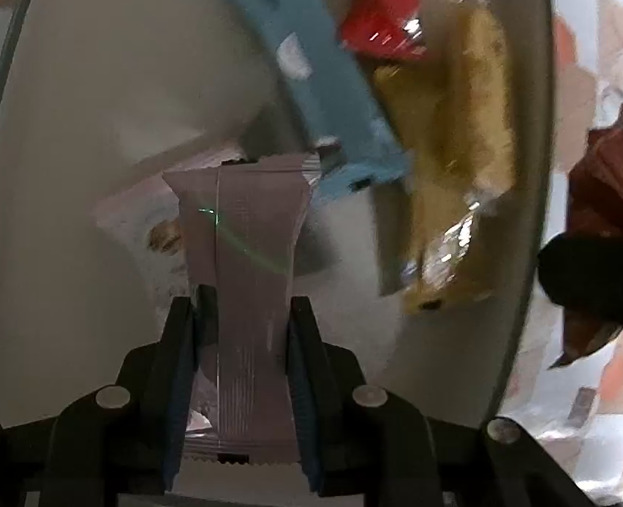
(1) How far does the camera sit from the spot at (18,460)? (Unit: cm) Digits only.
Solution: 6.1
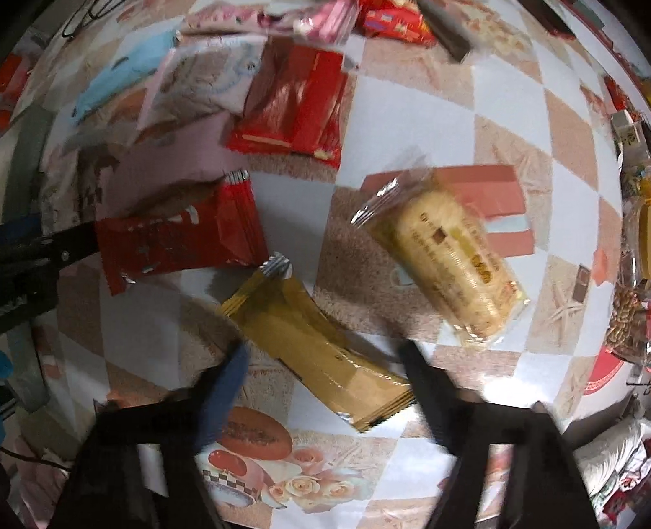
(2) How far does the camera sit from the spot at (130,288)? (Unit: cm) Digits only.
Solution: 11.2
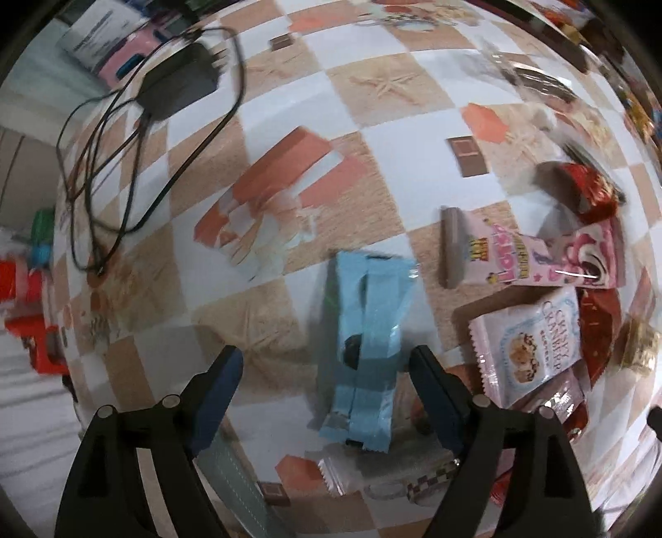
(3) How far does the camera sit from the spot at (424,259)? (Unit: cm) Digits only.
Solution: 11.9
